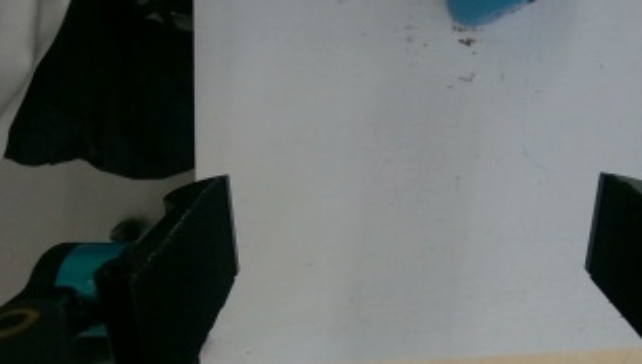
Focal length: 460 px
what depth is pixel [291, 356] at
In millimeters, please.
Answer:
440 mm.
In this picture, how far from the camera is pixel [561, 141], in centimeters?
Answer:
42.0 cm.
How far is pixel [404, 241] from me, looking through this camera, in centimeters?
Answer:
42.7 cm.
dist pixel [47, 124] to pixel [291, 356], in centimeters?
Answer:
33.9 cm.
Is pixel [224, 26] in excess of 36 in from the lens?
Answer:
No.
